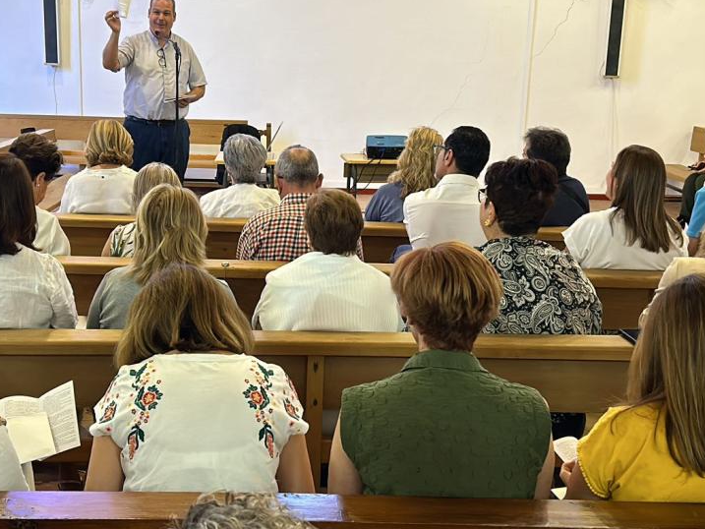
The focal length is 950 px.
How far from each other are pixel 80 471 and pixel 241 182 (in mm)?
1966

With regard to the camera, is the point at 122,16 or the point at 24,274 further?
the point at 122,16

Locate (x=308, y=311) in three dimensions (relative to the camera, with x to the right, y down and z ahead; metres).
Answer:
(-0.13, 0.14, 2.75)

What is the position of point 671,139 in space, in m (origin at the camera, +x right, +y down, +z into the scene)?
(2.96, -1.17, 9.14)

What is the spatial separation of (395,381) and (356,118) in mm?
7301

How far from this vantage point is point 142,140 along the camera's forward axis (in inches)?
240

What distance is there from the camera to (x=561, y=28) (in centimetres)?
881

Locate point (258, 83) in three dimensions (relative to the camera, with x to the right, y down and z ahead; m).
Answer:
(-0.88, -1.69, 8.78)

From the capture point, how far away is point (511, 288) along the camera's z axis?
8.99 feet

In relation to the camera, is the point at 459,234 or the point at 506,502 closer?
the point at 506,502

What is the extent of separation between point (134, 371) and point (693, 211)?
3.53 m

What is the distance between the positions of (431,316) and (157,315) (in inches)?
21.8

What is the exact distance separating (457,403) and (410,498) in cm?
23

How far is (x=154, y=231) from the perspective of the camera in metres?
2.76

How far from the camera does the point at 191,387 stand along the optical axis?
175cm

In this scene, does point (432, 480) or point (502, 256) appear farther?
point (502, 256)

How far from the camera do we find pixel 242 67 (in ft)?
28.6

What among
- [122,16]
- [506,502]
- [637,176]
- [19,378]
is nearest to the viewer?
[506,502]

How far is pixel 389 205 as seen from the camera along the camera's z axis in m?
4.53

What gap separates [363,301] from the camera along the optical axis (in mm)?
2797

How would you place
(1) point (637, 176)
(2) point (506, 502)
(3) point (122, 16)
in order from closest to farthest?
(2) point (506, 502) → (1) point (637, 176) → (3) point (122, 16)

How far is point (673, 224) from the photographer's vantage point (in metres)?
3.93

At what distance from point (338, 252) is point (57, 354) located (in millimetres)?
888
